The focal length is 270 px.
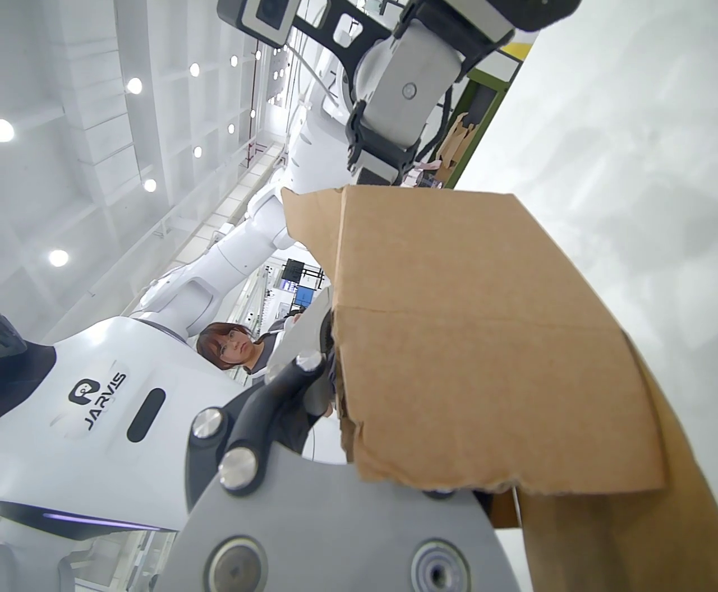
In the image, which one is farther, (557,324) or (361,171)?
(361,171)

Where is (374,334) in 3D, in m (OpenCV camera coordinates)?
(0.005, 0.012, 0.060)

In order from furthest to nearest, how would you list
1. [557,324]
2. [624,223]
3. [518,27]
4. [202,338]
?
[202,338] → [624,223] → [518,27] → [557,324]

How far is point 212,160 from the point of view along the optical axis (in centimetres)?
608.5

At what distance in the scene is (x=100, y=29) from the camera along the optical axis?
9.993 feet

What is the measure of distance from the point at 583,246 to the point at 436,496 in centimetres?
33.5

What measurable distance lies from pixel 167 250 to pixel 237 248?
6.07 metres

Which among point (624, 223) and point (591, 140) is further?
point (591, 140)

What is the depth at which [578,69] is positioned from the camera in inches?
12.24

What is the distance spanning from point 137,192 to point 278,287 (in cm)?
303.9

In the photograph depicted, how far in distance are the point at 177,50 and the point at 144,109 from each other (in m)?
1.22

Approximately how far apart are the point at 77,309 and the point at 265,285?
126.60 inches

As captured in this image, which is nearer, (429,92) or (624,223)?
(429,92)

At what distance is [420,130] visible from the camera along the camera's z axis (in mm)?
162

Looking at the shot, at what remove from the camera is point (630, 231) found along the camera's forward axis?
226 mm

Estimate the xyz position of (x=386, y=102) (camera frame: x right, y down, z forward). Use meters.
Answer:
(0.022, -0.104, 0.154)

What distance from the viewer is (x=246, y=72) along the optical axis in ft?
19.70

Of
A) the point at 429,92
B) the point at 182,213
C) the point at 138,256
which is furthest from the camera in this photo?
the point at 182,213

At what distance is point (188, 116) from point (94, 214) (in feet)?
8.38

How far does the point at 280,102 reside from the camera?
6504mm

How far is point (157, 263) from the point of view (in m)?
5.21

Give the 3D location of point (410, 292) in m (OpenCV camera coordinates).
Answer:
(0.016, 0.003, 0.071)

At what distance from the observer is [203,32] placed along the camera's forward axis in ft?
14.88
